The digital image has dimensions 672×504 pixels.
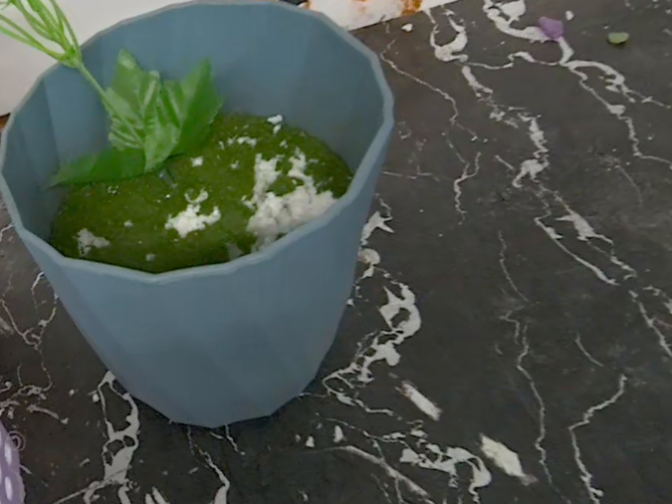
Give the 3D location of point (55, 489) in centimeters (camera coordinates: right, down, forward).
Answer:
(-12.1, 9.9, 27.3)

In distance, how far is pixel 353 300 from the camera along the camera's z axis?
0.34 metres

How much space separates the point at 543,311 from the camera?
34.1 cm

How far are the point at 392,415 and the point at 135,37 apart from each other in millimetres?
184

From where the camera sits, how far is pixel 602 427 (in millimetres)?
309

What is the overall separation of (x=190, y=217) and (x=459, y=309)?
13.3 centimetres

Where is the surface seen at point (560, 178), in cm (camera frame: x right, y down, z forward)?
(10.0, -3.2, 39.1)

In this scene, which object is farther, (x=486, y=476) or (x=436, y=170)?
(x=436, y=170)

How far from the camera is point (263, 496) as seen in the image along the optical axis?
27.9 cm

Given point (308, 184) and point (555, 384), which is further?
point (555, 384)

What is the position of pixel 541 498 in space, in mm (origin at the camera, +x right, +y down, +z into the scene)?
(71, 87, 289)

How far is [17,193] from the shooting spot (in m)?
0.22

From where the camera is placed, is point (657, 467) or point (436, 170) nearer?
point (657, 467)

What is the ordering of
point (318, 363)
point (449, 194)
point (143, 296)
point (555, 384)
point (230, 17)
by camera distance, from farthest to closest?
1. point (449, 194)
2. point (555, 384)
3. point (318, 363)
4. point (230, 17)
5. point (143, 296)

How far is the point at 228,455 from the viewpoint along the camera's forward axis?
28.9 cm

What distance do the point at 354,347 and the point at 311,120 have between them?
9.9cm

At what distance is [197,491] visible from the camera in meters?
0.28

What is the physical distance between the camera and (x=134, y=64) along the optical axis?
27.5cm

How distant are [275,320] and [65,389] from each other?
0.14 metres

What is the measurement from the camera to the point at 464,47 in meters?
0.46

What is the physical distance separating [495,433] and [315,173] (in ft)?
0.40

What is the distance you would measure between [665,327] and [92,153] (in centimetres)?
24.6

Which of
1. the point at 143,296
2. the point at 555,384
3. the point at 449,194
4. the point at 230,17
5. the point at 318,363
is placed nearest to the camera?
the point at 143,296
